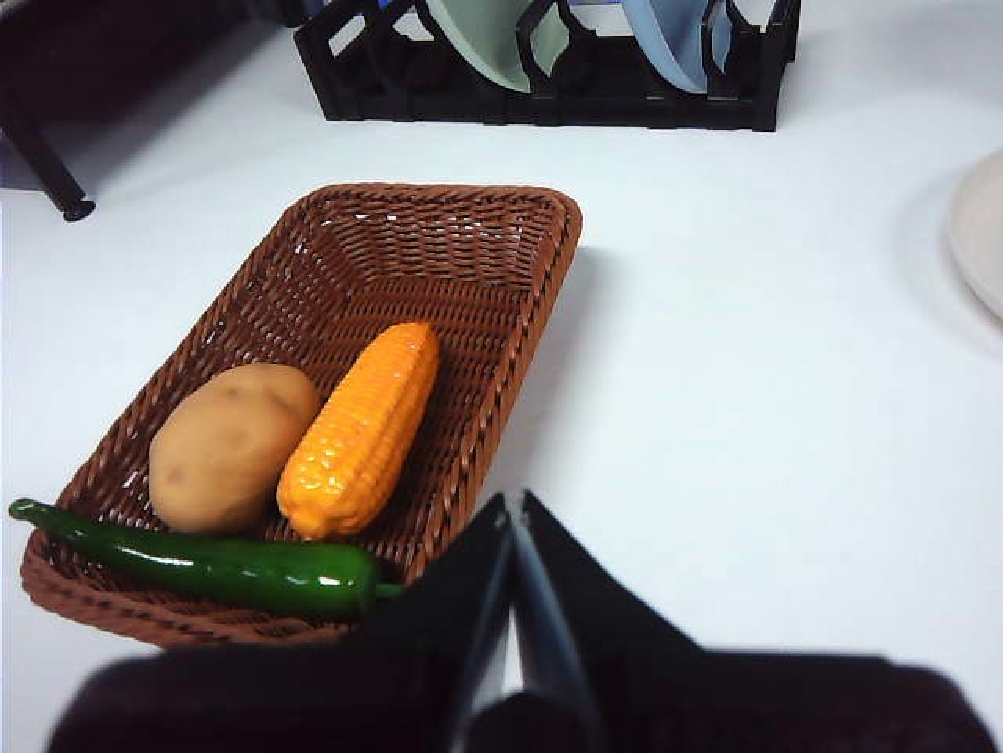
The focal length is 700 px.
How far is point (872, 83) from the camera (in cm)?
54.6
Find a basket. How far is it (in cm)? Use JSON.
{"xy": [364, 258], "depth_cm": 47.2}
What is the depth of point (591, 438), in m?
0.37
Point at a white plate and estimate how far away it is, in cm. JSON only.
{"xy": [977, 207], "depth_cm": 41.0}
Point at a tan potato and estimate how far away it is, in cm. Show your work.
Position in the image: (221, 451)
Edges: (184, 531), (264, 364)
Size in the image = √((264 − 184)² + (531 − 364)²) = 185 px
True size ≈ 8.5 cm
Distance from the camera = focal length × true size / size in the image = 700 × 8.5 / 185 = 32.2 cm
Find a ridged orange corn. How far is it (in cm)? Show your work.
Position in the image: (342, 471)
Edges: (326, 404), (405, 456)
Size in the image = √((405 − 326)² + (456 − 404)²) = 95 px
True size ≈ 4.4 cm
Distance from the camera = focal length × true size / size in the image = 700 × 4.4 / 95 = 32.4 cm
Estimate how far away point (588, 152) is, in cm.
55.8
